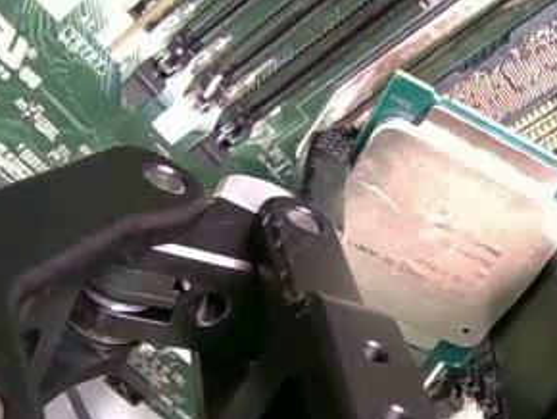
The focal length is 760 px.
In this image, the depth of the chip @ x=456, y=218 is roughly 13.9 cm.
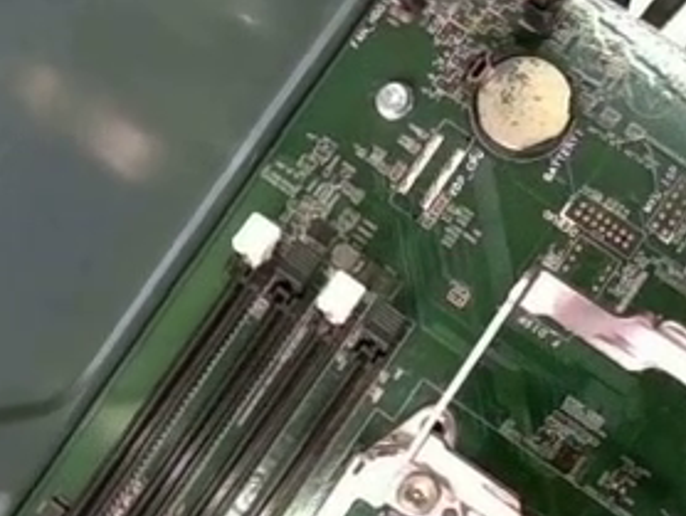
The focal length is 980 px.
In this image, the depth of point x=80, y=67 is roughly 13.6 cm.
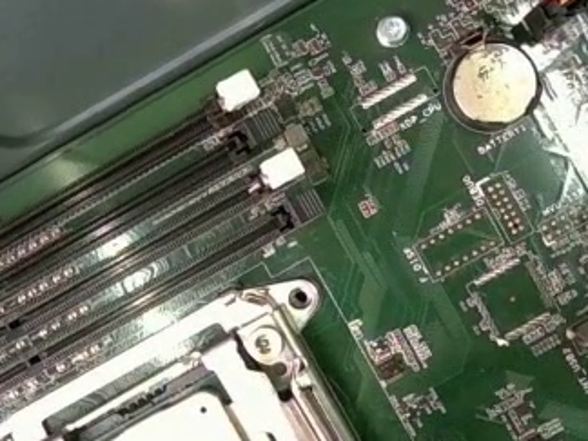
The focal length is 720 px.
In this image, the depth of point x=104, y=2 is roughly 12.3 cm.
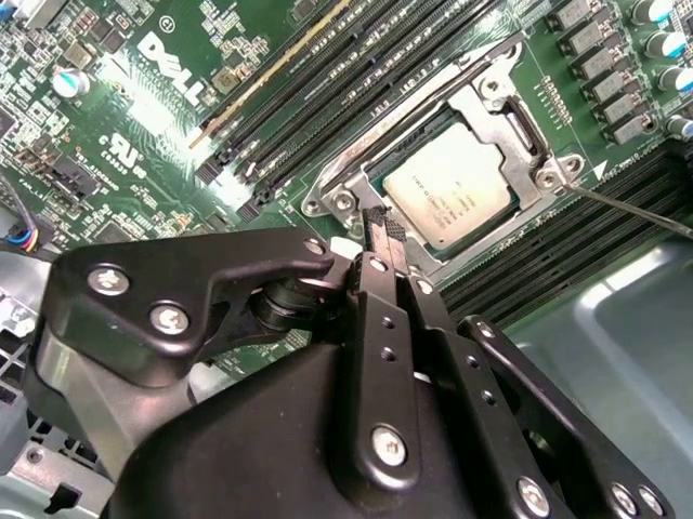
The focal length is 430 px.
In this image, the depth of the small square silvery cpu @ x=446, y=194 is roughly 17.1 cm.
